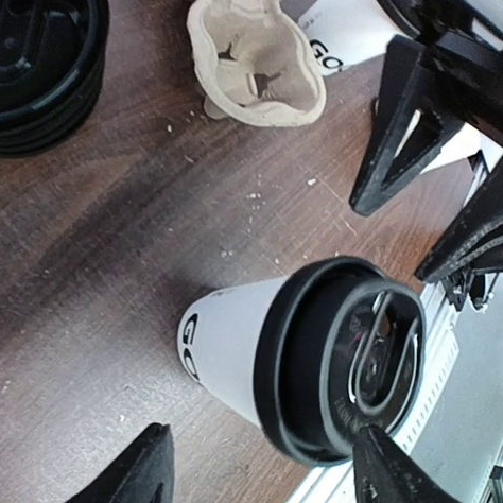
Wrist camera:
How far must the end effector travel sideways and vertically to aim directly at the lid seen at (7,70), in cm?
Left 11.0 cm, up 11.4 cm.
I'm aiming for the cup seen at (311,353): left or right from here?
Right.
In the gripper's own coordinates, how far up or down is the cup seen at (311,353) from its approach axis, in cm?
Up 1.5 cm.
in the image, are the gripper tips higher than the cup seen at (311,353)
No.
